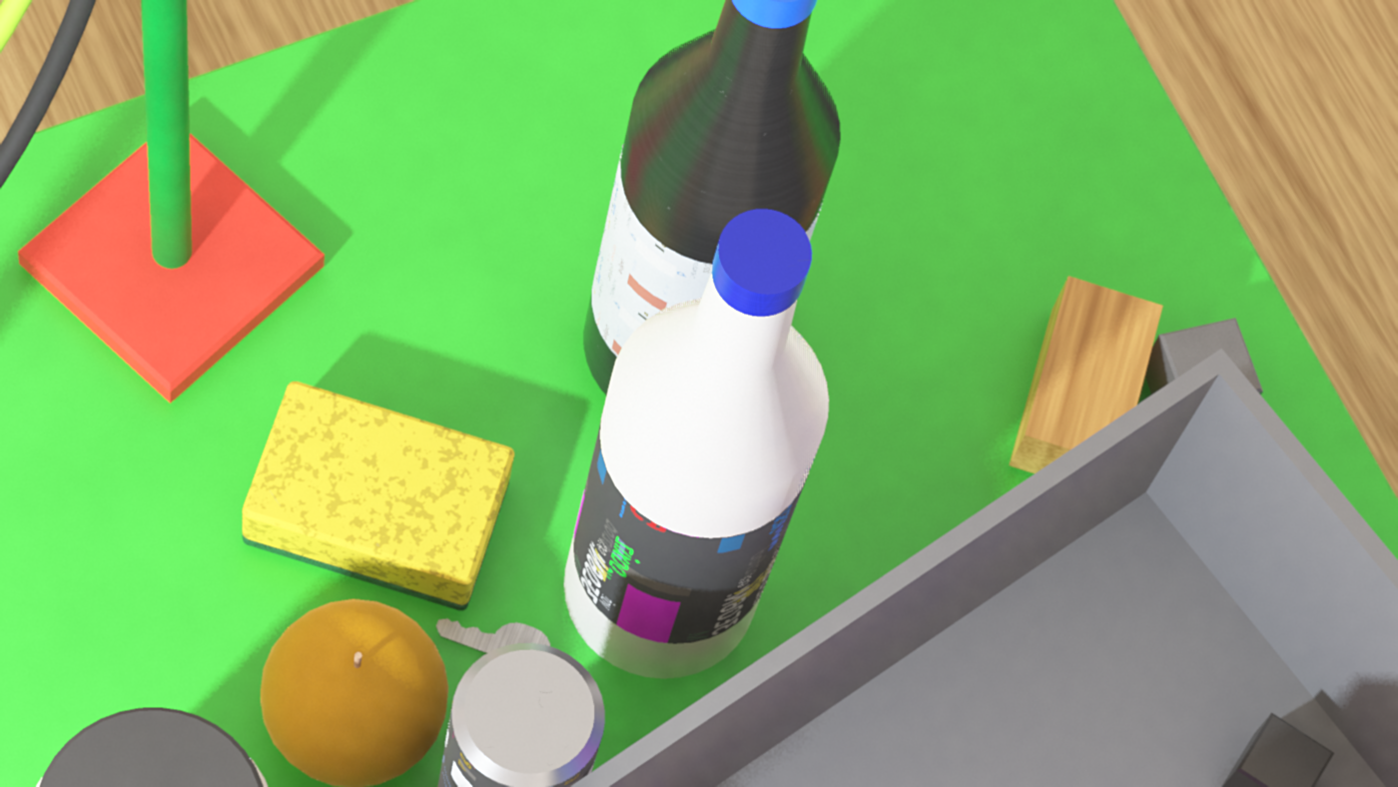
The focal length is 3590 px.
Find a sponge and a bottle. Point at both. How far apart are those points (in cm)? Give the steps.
Sponge: pixel (376, 495), depth: about 137.6 cm
Bottle: pixel (699, 460), depth: about 121.4 cm
Offset in the image plane: about 12.5 cm
Depth offset = 137.6 - 121.4 = 16.2 cm
Straight-line distance = sqrt(offset in the image plane^2 + depth offset^2) = sqrt(12.5^2 + 16.2^2) = 20.5 cm
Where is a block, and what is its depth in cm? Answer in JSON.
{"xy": [1084, 371], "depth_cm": 143.2}
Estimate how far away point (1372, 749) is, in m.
1.399
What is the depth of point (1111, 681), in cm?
141.1
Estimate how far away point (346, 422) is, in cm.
138.7
